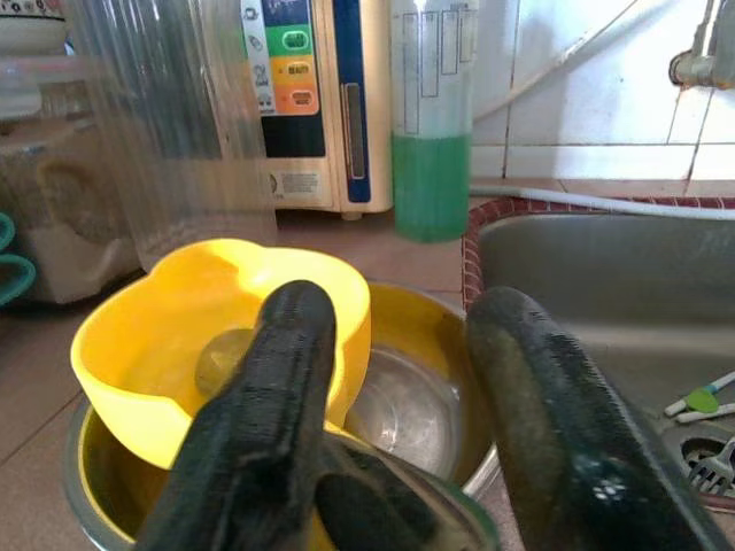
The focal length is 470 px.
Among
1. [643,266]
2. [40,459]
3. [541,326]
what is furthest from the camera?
[643,266]

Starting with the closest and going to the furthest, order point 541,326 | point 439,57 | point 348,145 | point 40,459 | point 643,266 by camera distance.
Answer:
point 541,326 → point 40,459 → point 439,57 → point 348,145 → point 643,266

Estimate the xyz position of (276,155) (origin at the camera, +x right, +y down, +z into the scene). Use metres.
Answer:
(-0.074, -0.094, 0.358)

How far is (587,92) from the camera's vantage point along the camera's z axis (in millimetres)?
462

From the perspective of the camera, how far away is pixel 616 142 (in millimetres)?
479

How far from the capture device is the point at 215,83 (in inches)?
10.39

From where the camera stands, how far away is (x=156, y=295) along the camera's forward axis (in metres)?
0.20

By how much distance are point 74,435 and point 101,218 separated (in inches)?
6.41

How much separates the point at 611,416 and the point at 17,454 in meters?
0.23

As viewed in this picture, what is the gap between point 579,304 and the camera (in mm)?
461

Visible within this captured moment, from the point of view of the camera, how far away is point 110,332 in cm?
17.3

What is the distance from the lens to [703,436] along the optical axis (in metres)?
0.38

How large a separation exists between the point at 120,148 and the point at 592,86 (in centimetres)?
43.4

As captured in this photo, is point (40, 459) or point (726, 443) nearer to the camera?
point (40, 459)

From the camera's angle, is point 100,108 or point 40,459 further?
point 100,108

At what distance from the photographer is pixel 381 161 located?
13.73 inches

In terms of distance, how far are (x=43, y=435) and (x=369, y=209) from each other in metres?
0.25

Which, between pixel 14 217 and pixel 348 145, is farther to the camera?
pixel 348 145

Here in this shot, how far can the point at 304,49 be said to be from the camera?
320 mm

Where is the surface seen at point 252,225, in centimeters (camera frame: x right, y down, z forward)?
(-7.9, -3.4, 30.6)

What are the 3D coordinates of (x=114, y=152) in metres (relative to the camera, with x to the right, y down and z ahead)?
(-0.146, -0.071, 0.259)

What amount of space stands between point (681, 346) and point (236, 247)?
17.61 inches

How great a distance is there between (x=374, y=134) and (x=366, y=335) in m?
0.21
